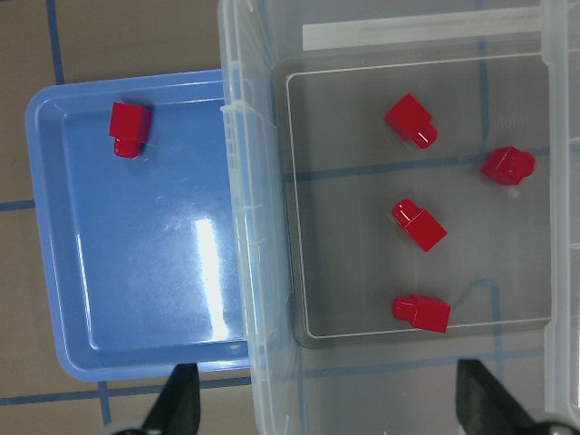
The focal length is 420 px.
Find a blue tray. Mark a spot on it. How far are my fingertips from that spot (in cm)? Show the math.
Where the fingertips would meet: pixel (325, 369), depth ~ 16.0 cm
Blue tray: pixel (138, 242), depth ~ 49.6 cm
Ahead = object depth - fingertip depth = 49.6 - 16.0 = 33.6 cm
Right of the fingertips ~ -19.4 cm
Down from the fingertips ~ -3.0 cm
Straight-line distance = sqrt(ahead**2 + right**2 + down**2) = sqrt(33.6**2 + (-19.4)**2 + (-3.0)**2) = 38.9 cm
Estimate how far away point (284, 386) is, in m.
0.392
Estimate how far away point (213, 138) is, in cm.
48.5
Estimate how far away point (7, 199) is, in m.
0.495
